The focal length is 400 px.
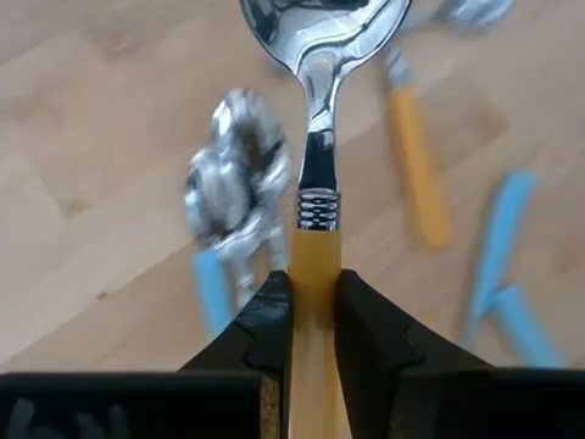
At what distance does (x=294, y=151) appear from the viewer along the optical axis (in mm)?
231

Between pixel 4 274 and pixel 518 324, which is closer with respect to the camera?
pixel 4 274

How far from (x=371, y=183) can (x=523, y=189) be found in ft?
0.308

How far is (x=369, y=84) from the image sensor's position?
0.792 feet

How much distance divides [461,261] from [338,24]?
0.621 feet

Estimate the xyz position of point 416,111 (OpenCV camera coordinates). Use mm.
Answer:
(74, -65, 243)

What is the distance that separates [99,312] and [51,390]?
0.639ft

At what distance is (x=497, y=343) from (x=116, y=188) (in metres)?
0.241

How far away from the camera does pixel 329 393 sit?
94 mm

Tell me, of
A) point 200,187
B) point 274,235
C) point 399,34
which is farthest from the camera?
point 399,34

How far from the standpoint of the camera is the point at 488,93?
10.01 inches

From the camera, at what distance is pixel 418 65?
0.814ft

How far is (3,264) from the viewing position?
20.0 centimetres

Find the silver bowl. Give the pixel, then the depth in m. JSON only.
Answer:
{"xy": [324, 31], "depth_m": 0.093}

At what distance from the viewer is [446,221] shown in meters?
0.239

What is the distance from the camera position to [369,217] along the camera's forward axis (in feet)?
0.773

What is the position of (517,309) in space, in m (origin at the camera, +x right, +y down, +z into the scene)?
(0.131, 0.053, 0.239)

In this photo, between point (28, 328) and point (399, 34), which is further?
point (399, 34)
